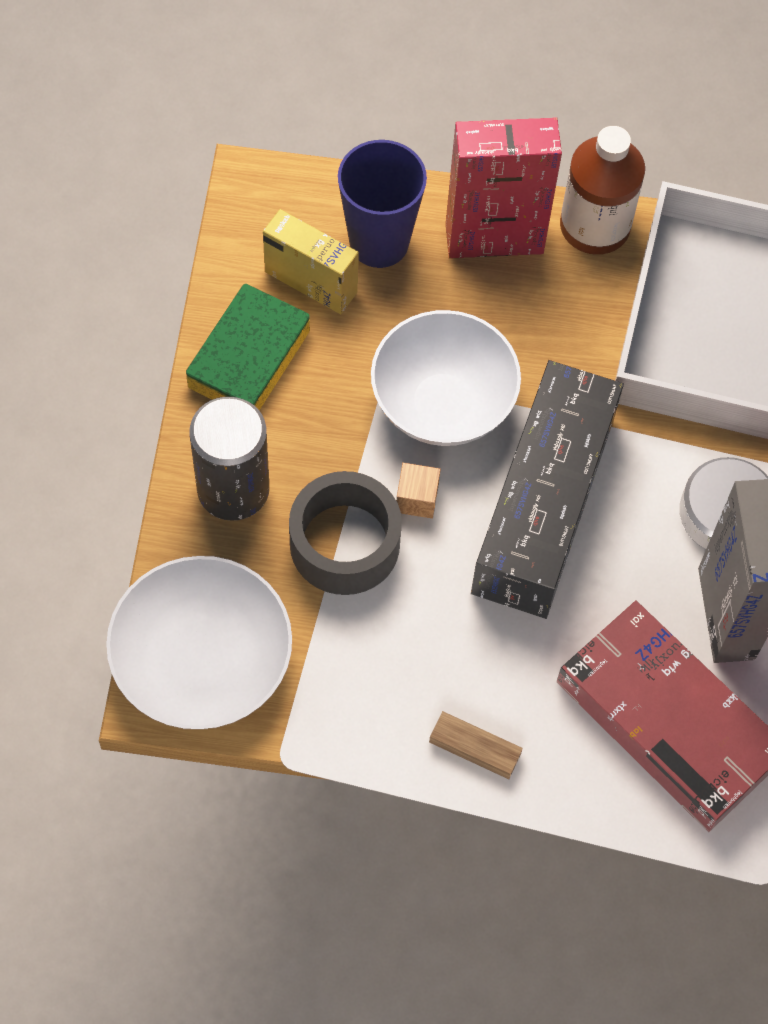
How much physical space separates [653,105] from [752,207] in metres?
1.058

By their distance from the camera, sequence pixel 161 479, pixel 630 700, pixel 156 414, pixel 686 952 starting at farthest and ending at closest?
pixel 156 414, pixel 686 952, pixel 161 479, pixel 630 700

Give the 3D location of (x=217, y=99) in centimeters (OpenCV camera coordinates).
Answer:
(-23.9, -59.3, 294.7)

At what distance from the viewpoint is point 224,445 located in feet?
5.731

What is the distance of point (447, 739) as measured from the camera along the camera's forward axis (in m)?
1.752

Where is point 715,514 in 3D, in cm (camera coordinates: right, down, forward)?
(29.5, 0.2, 182.6)

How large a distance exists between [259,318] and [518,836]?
879 millimetres

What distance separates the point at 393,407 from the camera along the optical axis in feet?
6.176

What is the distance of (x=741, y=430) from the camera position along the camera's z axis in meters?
1.899

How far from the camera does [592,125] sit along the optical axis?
2.946m

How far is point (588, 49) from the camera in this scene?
118.18 inches

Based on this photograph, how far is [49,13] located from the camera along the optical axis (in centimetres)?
300.3

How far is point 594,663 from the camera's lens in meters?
1.761

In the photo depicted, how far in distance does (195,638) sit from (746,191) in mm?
1417

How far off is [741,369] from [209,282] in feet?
1.675

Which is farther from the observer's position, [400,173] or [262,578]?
[400,173]

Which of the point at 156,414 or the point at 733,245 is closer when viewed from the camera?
the point at 733,245
